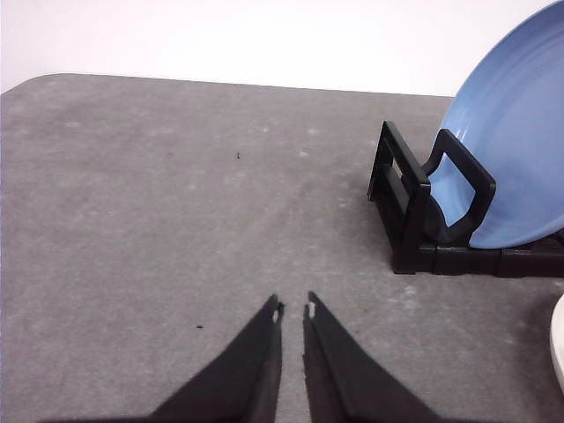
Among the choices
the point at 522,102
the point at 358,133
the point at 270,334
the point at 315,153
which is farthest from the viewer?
the point at 358,133

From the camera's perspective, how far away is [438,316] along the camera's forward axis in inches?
10.89

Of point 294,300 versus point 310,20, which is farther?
point 310,20

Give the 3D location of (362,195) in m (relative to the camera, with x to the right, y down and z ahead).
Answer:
(0.071, -0.016, 0.411)

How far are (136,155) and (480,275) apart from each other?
0.365 m

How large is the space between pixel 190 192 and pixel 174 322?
0.162 meters

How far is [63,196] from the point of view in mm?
369

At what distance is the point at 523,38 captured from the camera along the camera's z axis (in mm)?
342

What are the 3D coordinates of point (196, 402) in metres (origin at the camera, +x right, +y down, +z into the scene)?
(-0.017, 0.034, 0.072)

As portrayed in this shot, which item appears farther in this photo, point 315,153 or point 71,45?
point 71,45

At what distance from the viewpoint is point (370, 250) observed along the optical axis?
0.333 m

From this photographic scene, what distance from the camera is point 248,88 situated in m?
0.688

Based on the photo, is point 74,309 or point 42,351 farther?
point 74,309

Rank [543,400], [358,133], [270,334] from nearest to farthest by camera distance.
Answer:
[270,334] < [543,400] < [358,133]

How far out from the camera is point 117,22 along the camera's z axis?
64.8 cm

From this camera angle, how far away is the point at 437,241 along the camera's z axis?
1.007ft

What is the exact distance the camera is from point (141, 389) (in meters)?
0.217

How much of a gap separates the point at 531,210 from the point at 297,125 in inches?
13.27

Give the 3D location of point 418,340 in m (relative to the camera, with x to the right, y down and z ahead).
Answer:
(0.080, 0.083, 0.259)

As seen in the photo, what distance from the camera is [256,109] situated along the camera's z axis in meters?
0.604

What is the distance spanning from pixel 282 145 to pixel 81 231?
253mm

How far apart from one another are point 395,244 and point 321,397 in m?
0.244

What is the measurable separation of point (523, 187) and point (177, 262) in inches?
10.72
